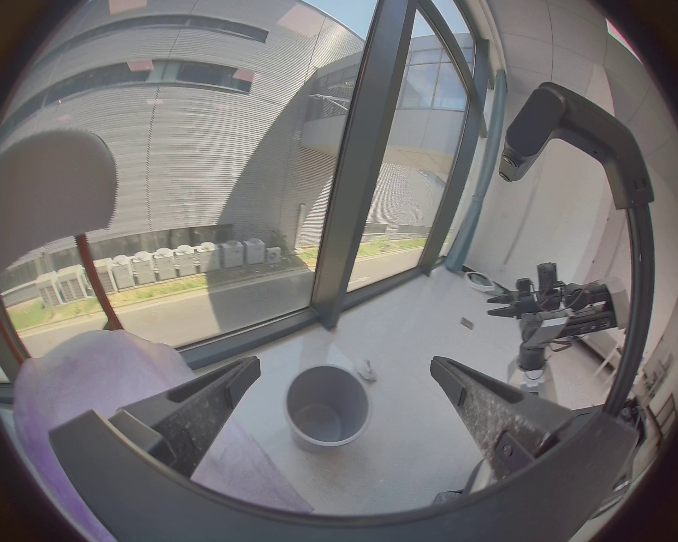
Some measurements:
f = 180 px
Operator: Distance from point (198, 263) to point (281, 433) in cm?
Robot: 62.0 cm
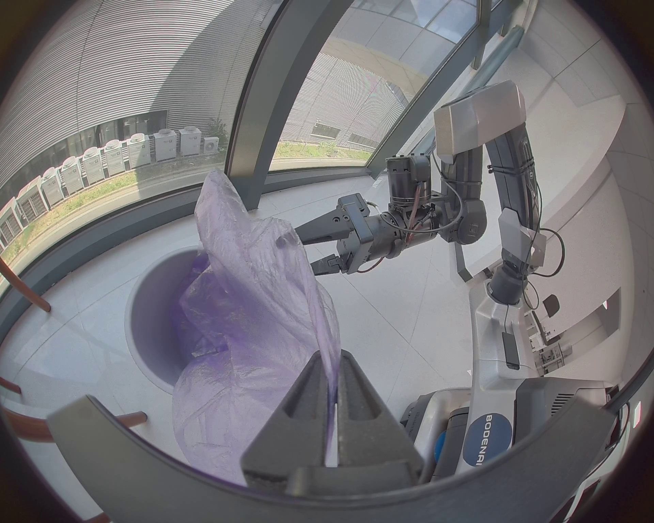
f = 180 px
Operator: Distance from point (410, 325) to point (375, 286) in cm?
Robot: 24.7 cm
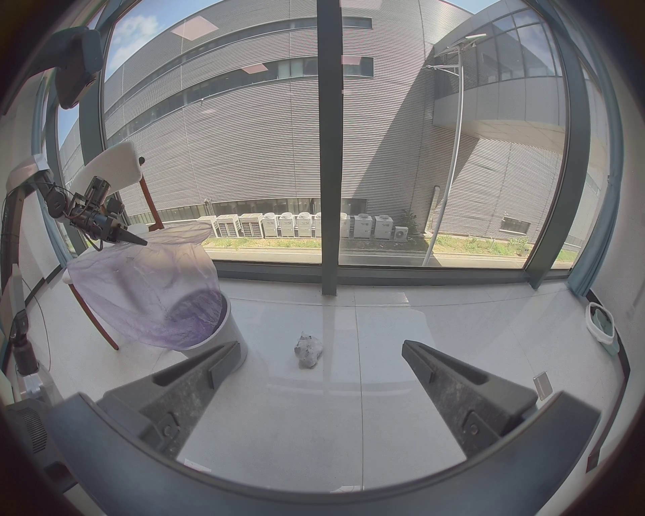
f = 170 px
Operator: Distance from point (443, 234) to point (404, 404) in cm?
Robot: 76.2 cm
